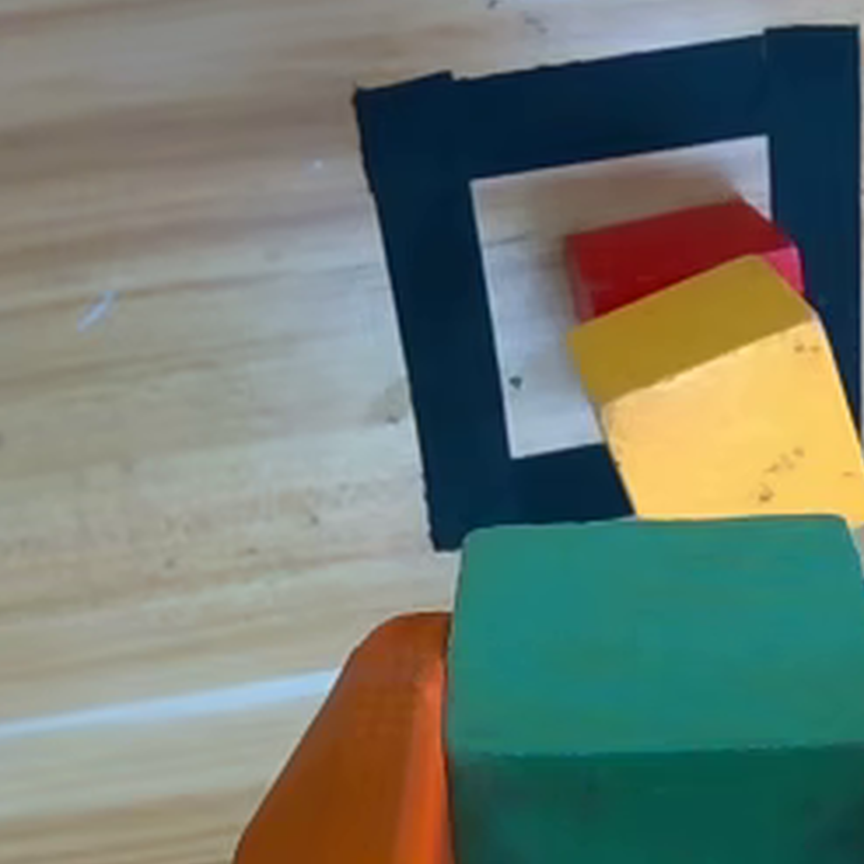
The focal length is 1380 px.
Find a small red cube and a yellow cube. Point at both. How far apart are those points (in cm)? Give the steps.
Small red cube: at (617, 264), depth ≈ 26.7 cm
Yellow cube: at (715, 393), depth ≈ 22.4 cm
Gap across the image ≈ 3.4 cm
Depth gap = 26.7 - 22.4 = 4.3 cm
Straight-line distance = √(gap across the image² + depth gap²) = √(3.4² + 4.3²) = 5.5 cm
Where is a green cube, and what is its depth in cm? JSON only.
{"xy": [676, 708], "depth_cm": 12.3}
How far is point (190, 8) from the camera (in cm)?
25.9
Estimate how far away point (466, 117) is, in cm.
27.5
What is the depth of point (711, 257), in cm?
25.7
